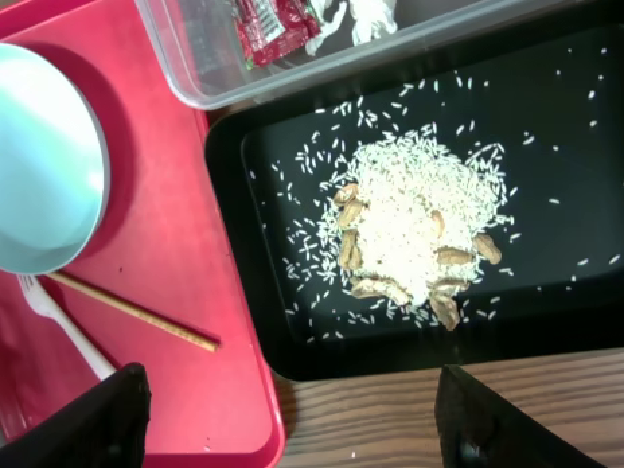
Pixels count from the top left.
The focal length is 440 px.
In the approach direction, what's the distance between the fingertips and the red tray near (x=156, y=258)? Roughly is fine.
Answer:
0.24 meters.
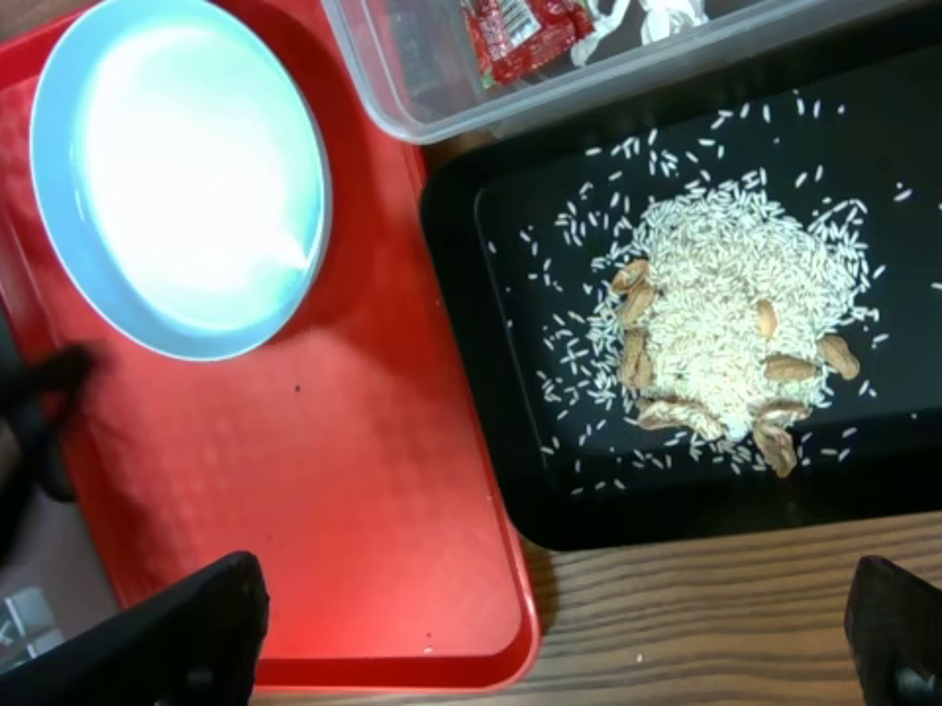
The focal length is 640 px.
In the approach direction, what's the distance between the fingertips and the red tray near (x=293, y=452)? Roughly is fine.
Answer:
0.24 meters.
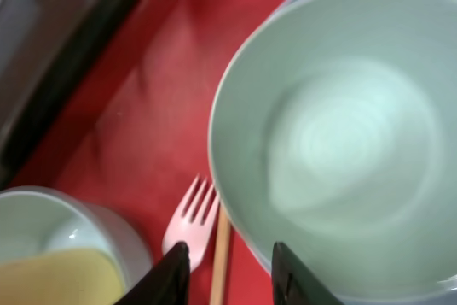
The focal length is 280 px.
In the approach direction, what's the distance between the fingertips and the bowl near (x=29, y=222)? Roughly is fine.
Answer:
0.06 meters.
